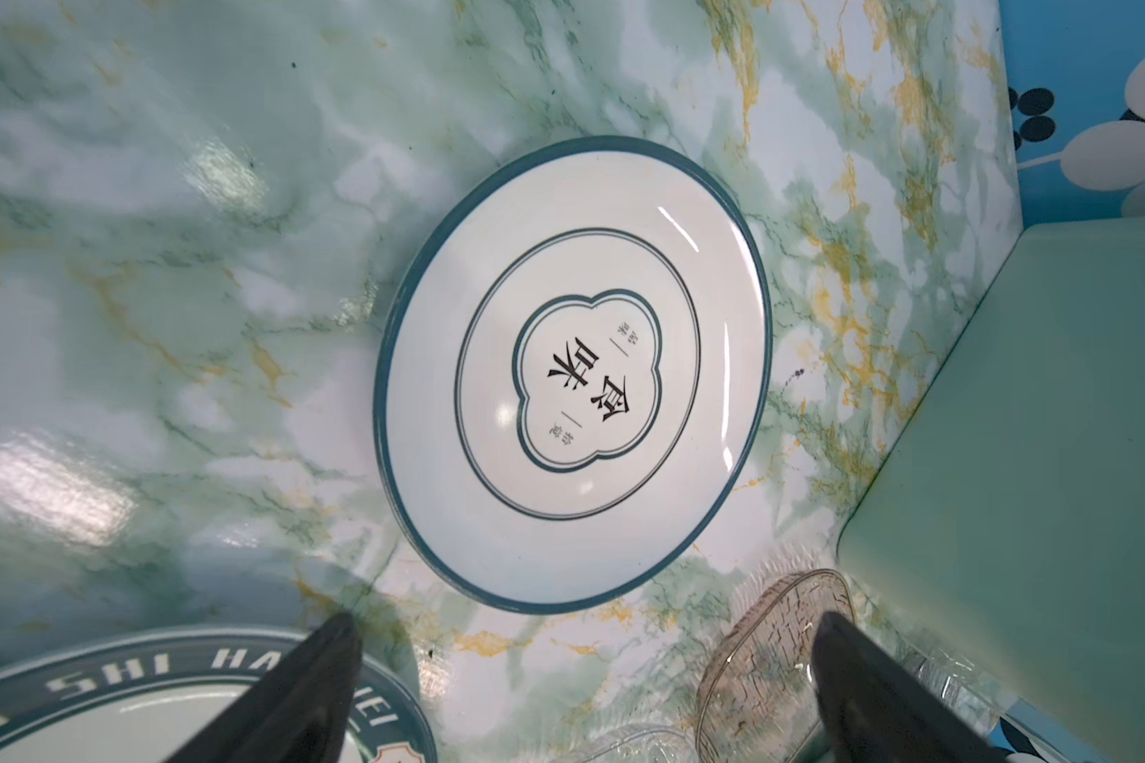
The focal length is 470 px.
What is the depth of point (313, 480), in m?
0.158
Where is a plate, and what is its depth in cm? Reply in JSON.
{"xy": [571, 384], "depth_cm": 19.5}
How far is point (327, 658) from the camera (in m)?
0.084
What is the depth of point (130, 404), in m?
0.130
